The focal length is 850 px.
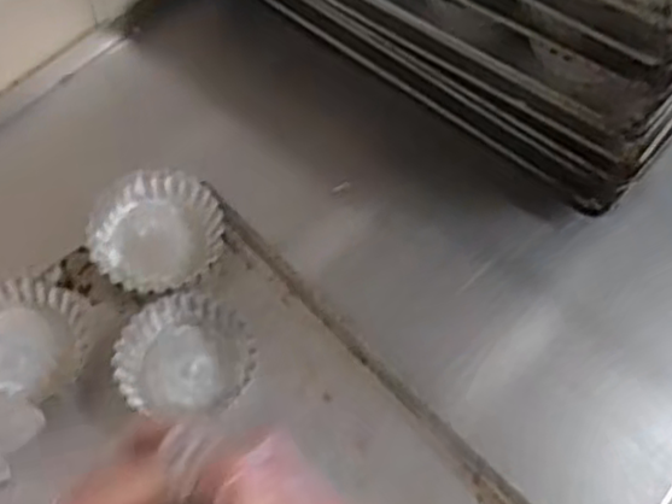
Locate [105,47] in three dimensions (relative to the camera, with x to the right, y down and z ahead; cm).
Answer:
(-21.7, -19.2, 79.0)

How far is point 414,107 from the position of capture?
0.78 meters

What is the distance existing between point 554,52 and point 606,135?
0.08 meters

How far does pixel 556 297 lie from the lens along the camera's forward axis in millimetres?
685

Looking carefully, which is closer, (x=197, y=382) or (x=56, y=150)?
(x=197, y=382)

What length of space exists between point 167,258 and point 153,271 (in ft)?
0.05

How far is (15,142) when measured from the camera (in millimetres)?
772

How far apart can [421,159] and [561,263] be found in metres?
0.16

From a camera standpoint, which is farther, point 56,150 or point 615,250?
point 56,150

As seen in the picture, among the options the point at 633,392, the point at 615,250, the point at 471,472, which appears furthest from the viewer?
the point at 615,250

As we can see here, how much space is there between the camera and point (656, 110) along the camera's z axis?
0.65 m

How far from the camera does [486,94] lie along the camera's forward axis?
726mm

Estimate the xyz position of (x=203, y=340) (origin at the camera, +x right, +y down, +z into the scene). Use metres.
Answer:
(-0.099, 0.066, 0.632)

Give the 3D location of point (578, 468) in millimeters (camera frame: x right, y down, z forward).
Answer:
(171, 153, 609)

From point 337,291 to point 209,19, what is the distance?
327mm

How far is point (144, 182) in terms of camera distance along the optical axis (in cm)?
68.1

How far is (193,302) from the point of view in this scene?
0.63 m

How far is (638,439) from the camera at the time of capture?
24.32 inches

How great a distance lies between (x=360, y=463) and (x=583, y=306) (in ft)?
0.73

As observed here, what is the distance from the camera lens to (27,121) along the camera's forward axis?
783mm

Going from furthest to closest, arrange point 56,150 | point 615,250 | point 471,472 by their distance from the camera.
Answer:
point 56,150 → point 615,250 → point 471,472

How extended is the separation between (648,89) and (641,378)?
0.21m

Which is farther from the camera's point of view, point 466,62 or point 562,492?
point 466,62
